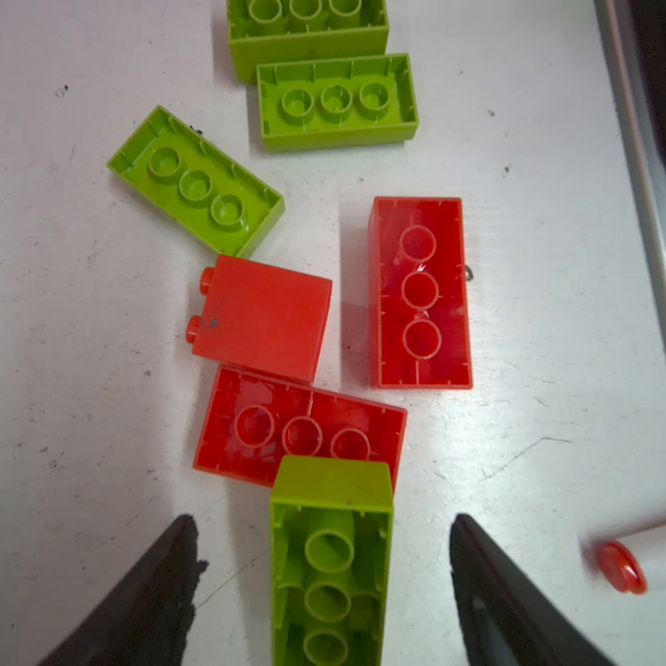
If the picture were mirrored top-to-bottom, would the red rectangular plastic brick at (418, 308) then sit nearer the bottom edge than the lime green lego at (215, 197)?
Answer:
no
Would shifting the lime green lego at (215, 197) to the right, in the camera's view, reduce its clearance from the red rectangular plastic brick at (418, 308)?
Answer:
yes
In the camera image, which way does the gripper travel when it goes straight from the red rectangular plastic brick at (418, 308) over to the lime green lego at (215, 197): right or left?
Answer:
left
